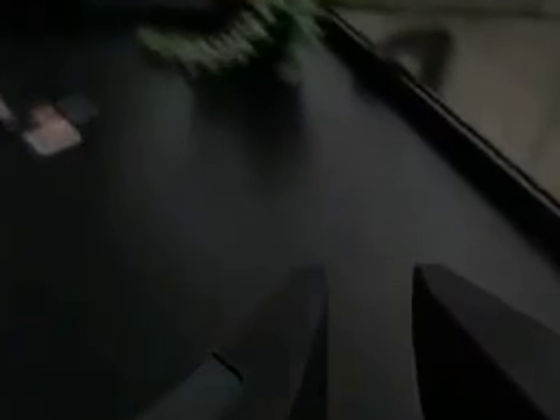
Please tell me the depth of point (96,310) as seen from the camera.
(A) 0.160 metres
(B) 0.076 metres
(C) 0.704 metres
(D) 0.335 metres
Answer:
D
Of the two, point (72,325) and point (64,33), which one is farther back?
(A) point (64,33)
(B) point (72,325)
Answer:
A
Compute the depth of point (118,75) in camera coordinates.
(A) 1.720 metres
(B) 0.516 metres
(C) 0.942 metres
(D) 3.139 metres
Answer:
B
How much distance lies between point (388,190) and point (118,75), point to point?
(A) 0.146 metres
(B) 0.213 metres
Answer:
B
Straight-line distance, point (256,105) to point (72,325)?
(A) 0.254 metres
(B) 0.139 metres
Answer:
A
What's the range from the camera to point (129,412)?
(A) 0.600 metres
(B) 0.296 metres
Answer:
B
Give me the range from the camera to point (256,105).
(A) 0.263 metres
(B) 0.529 metres
(C) 1.064 metres
(D) 0.131 metres
Answer:
B
